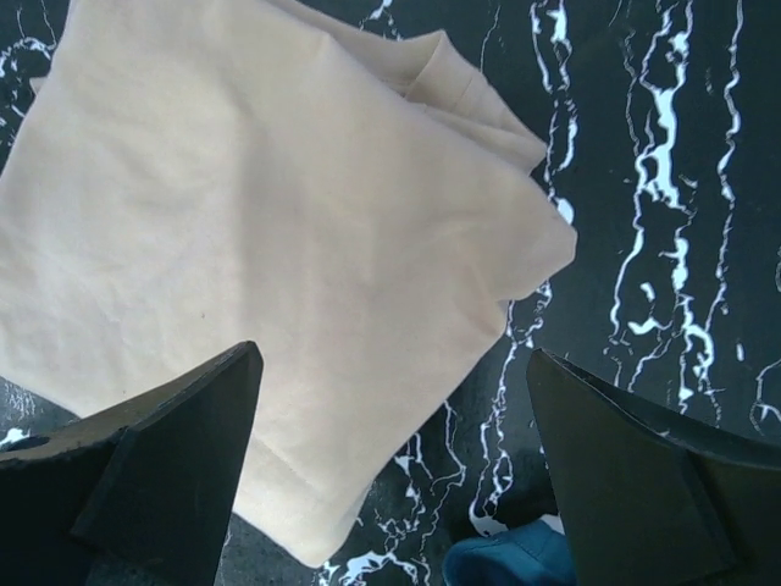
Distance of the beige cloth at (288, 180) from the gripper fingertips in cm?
11 centimetres in a straight line.
